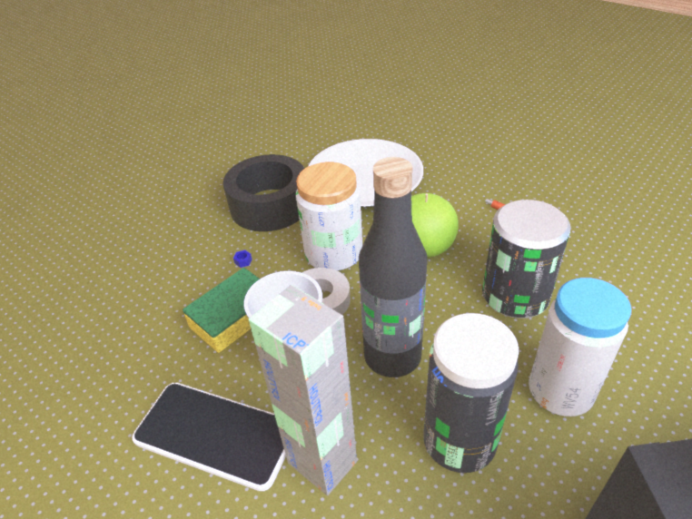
- Quick one: depth of the jar at 330,215?
1. 0.27 m 2. 0.40 m 3. 0.92 m 4. 0.61 m
- 4. 0.61 m
- Please tell me the depth of the box at 308,384 as seen from the camera.
1. 0.21 m 2. 0.12 m 3. 0.36 m
- 3. 0.36 m
- Please determine how far apart the box at 308,384 and the phone at 213,435 are.
1. 0.34 m 2. 0.20 m
- 2. 0.20 m
- Find the distance between point 664,505 and the camera.
1. 0.56 m 2. 0.27 m 3. 0.13 m
- 2. 0.27 m
